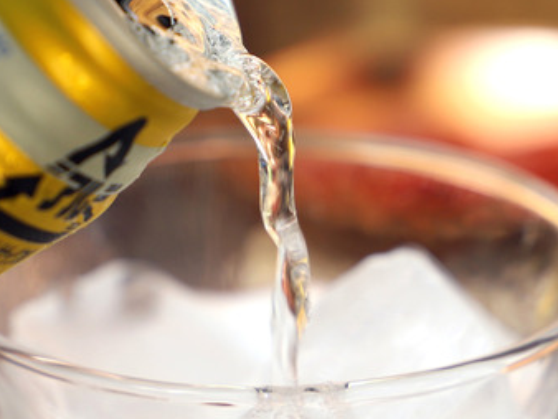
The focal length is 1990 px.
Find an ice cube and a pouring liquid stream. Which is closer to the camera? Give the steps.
Ice cube: pixel (152, 327), depth ≈ 29.3 cm
Pouring liquid stream: pixel (264, 124), depth ≈ 25.6 cm
Compare the depths: 25.6 < 29.3
Closer: pouring liquid stream
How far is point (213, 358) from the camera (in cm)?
28.9
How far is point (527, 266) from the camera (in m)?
0.299
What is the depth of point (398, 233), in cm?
31.6
